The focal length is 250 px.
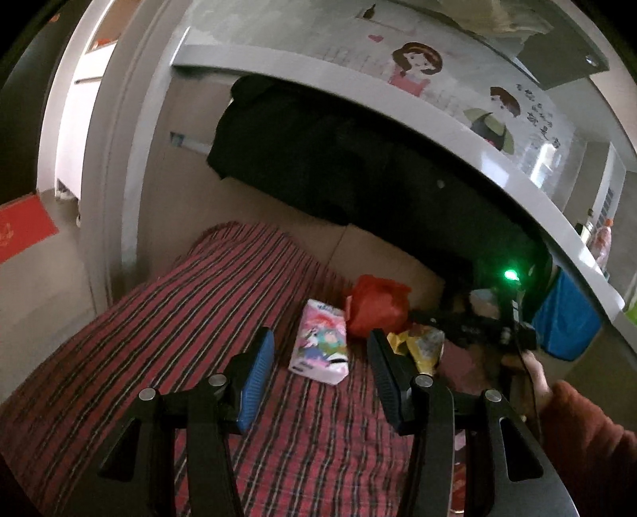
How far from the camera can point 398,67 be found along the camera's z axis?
672 mm

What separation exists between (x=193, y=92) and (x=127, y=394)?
1.733 ft

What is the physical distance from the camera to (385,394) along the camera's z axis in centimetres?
8.2

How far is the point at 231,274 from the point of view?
0.306 m

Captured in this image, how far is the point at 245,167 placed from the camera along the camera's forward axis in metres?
0.351

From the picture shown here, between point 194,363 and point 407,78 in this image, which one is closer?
point 194,363

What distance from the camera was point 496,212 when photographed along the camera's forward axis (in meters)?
0.325

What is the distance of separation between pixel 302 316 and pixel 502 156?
38.5 centimetres

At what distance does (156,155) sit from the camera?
0.429 m

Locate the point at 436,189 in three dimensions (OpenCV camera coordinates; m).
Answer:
(0.181, -0.122, 0.332)

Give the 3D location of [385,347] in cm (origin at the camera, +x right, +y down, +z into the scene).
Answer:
(2.8, 3.4, 9.9)

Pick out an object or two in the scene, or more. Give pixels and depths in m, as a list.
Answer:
- dark garment (319,158): 0.346 m
- pink tissue pack (320,344): 0.235 m
- yellow wrapper (422,344): 0.284 m
- striped bed cover (159,338): 0.184 m
- crumpled red bag (376,304): 0.298 m

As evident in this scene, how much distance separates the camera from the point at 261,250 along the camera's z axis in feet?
1.203

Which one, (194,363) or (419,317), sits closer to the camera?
(194,363)

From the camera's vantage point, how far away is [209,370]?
0.185 metres

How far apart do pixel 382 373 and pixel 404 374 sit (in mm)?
12

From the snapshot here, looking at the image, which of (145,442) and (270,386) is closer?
(145,442)

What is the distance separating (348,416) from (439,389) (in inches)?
6.60
